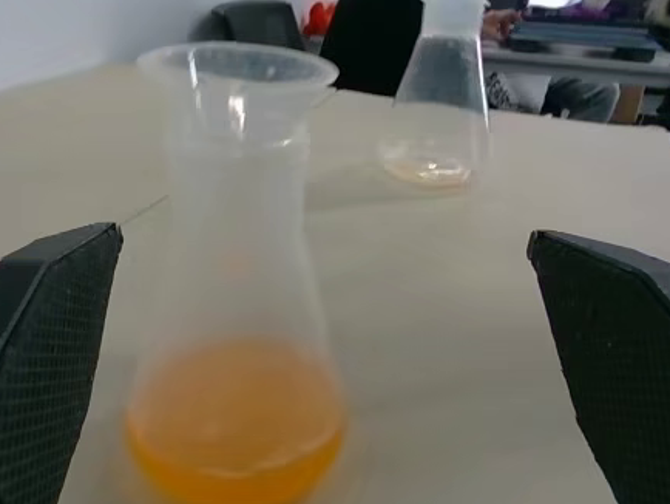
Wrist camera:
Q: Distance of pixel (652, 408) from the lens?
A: 7.3 cm
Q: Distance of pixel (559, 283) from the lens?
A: 9.7 cm
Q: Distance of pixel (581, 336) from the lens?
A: 8.9 cm
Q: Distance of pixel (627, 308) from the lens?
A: 7.8 cm
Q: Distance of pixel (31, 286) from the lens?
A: 6.7 cm
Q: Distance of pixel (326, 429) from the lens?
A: 24.9 cm
